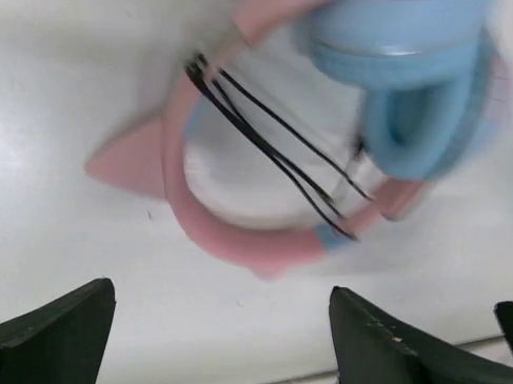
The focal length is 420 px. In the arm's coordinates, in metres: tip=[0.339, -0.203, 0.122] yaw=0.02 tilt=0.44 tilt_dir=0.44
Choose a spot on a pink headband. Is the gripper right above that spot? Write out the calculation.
Pink headband: pixel (143, 162)
Where the gripper would land: (145, 150)
Offset right in the picture ≈ -0.002 m
Offset up in the picture ≈ -0.007 m
Picture right, in the arm's axes = (cos(yaw), sin(yaw)) = (cos(0.02), sin(0.02)) = (1.000, 0.020)
Picture up, in the arm's axes = (-sin(yaw), cos(yaw)) = (-0.020, 1.000)
Move = offset right * picture right + offset up * picture up = -0.002 * (1.000, 0.020) + (-0.007) * (-0.020, 1.000) = (-0.002, -0.007) m
New position = tip + move = (0.339, -0.203) + (-0.002, -0.007) = (0.337, -0.210) m
Distance to move = sqrt((-0.002)^2 + (-0.007)^2) = 0.007 m
Lined up (within 0.02 m)? 0.007 < 0.02, so yes
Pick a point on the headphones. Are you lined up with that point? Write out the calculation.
Headphones: pixel (417, 46)
Where the gripper would land: (145, 150)
Offset right in the picture ≈ 0.107 m
Offset up in the picture ≈ 0.061 m
Picture right, in the arm's axes = (cos(yaw), sin(yaw)) = (cos(0.02), sin(0.02)) = (1.000, 0.020)
Picture up, in the arm's axes = (-sin(yaw), cos(yaw)) = (-0.020, 1.000)
Move = offset right * picture right + offset up * picture up = 0.107 * (1.000, 0.020) + 0.061 * (-0.020, 1.000) = (0.106, 0.063) m
New position = tip + move = (0.339, -0.203) + (0.106, 0.063) = (0.445, -0.140) m
Distance to move = sqrt(0.106^2 + 0.063^2) = 0.123 m
Lined up (within 0.02 m)? 0.123 >= 0.02, so no
